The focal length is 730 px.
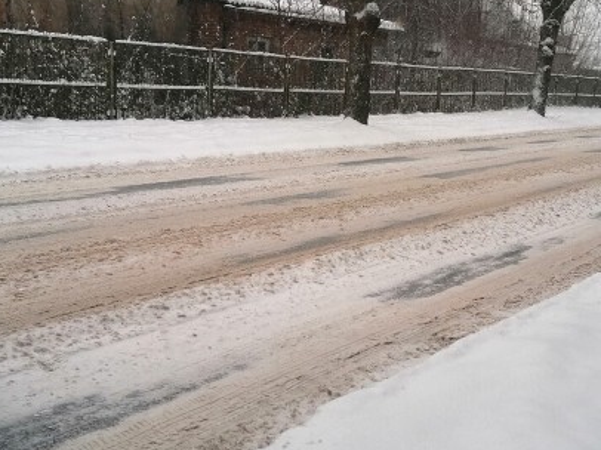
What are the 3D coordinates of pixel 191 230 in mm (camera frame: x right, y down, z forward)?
(-966, 44, 6657)

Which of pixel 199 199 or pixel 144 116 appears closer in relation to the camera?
pixel 199 199

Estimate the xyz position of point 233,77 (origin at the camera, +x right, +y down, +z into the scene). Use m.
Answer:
(-1.56, -3.48, 17.30)

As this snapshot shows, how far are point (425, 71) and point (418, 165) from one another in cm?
1291

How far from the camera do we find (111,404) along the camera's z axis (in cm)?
344

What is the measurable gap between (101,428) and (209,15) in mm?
22977

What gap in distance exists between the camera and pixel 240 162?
11.3m

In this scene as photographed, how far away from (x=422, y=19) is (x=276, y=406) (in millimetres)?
28757

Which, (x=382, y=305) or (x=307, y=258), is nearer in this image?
(x=382, y=305)

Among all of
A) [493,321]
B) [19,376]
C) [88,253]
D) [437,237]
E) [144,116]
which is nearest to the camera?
[19,376]

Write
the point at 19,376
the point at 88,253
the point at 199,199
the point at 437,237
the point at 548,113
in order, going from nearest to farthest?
the point at 19,376 → the point at 88,253 → the point at 437,237 → the point at 199,199 → the point at 548,113

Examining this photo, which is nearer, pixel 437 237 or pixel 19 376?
pixel 19 376

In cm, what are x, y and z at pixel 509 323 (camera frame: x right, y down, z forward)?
(131, 61, 448)

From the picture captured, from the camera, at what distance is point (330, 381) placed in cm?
373

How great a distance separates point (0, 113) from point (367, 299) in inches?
428

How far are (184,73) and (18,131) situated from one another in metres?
4.68

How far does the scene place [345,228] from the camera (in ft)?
23.1

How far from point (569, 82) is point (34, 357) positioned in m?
34.6

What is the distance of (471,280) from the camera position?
557cm

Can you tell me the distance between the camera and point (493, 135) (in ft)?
61.5

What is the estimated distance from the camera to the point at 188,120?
16.3 m

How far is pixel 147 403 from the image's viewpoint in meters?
3.47

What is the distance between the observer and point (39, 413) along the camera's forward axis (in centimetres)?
334
